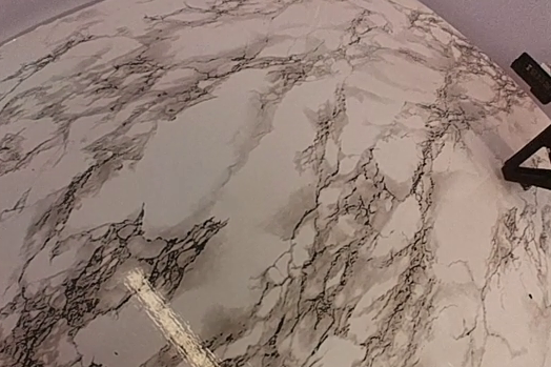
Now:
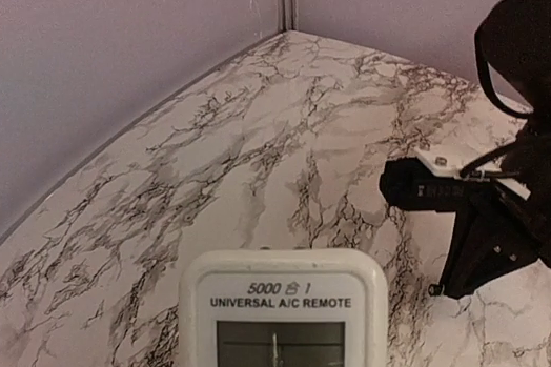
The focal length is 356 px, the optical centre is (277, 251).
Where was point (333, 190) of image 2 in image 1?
[359, 138]
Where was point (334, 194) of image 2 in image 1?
[359, 142]
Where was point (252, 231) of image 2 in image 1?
[248, 153]
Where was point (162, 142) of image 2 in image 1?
[167, 14]
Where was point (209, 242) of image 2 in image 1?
[189, 149]
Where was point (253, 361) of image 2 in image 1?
moved
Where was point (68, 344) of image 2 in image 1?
out of view
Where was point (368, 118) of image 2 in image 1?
[413, 74]
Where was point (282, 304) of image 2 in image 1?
moved
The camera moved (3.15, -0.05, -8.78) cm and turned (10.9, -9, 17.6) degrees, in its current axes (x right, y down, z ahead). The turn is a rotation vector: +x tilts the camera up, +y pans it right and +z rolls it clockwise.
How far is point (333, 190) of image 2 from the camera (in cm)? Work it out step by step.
Same point in image 1: (359, 138)
Lens distortion: too large to triangulate
Estimated depth ≈ 38.9 cm
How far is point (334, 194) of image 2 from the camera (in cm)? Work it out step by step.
Same point in image 1: (359, 142)
Lens distortion: small
Without the rotation = (359, 142) rotated by (-10.9, 9, -17.6) degrees = (387, 181)
Parallax in x = 387 - 334 = 53 px
Pixels from centre = 387 - 277 = 110 px
Depth = (focal length * move right - pixels from centre * move ahead) / parallax = (356 * 3.15 - 110 * (-8.78)) / 53 = (1121.4 - (-965.8)) / 53 = 2087.2 / 53 = 39.4 cm
